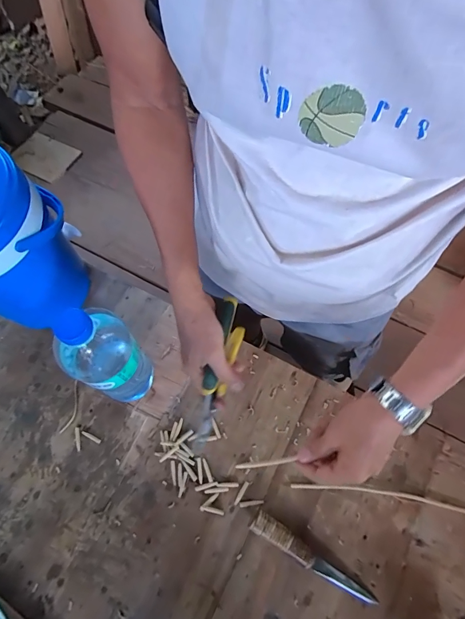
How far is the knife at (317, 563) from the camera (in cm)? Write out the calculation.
Edge pixels: (253, 517), (378, 604)
True size across the line of sight ≈ 20.0 cm
Apparent size = √((378 - 253)² + (604 - 517)²) = 152 px
Focal length ≈ 350 px
Distance = focal length · true size / apparent size = 350 · 20.0 / 152 = 46.1 cm
